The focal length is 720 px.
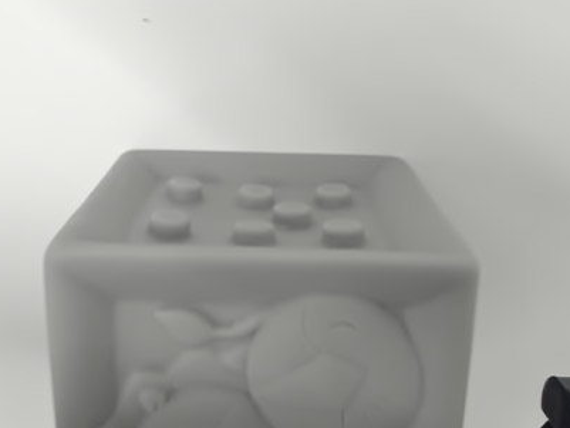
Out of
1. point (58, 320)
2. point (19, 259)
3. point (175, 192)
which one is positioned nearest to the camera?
point (58, 320)

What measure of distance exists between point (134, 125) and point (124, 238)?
0.150 ft

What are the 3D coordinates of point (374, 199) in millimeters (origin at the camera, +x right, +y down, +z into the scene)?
(15, -2, 118)

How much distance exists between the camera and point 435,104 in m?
0.131

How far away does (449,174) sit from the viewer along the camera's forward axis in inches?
5.31

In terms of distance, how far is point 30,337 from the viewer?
140mm

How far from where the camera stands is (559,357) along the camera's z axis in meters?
0.146

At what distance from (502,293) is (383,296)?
63 mm

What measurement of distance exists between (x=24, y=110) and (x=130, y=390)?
2.50 inches

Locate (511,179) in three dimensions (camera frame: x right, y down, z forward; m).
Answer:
(0.043, -0.006, 0.136)

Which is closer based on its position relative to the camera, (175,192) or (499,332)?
(175,192)

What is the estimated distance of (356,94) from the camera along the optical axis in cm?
13.0

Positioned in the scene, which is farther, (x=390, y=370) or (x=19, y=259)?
(x=19, y=259)

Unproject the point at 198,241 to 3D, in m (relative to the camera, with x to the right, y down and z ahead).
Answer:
(-0.012, 0.004, 0.093)

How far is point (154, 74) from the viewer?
0.128 metres

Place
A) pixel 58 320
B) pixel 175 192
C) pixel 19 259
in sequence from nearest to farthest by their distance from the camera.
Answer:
pixel 58 320
pixel 175 192
pixel 19 259

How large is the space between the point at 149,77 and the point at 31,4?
24 mm

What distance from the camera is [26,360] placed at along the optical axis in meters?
0.142

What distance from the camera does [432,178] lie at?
0.443 ft

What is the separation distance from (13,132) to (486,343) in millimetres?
102

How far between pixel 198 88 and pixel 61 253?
0.178ft

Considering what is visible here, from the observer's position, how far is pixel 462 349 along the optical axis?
9.0 centimetres

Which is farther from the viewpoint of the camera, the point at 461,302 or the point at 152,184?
the point at 152,184
